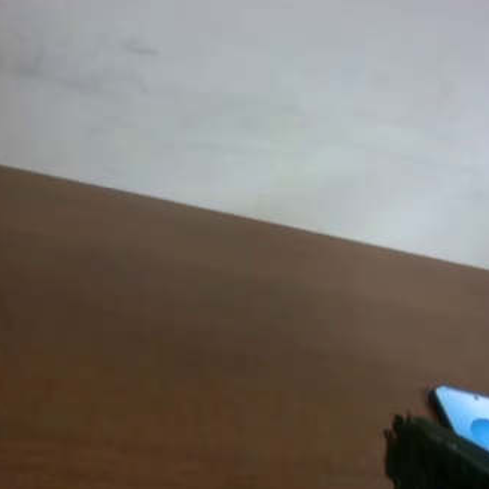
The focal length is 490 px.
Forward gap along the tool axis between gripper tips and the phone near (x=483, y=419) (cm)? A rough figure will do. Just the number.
22
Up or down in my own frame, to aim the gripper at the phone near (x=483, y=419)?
down
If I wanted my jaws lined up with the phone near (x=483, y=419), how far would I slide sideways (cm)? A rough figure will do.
right 25
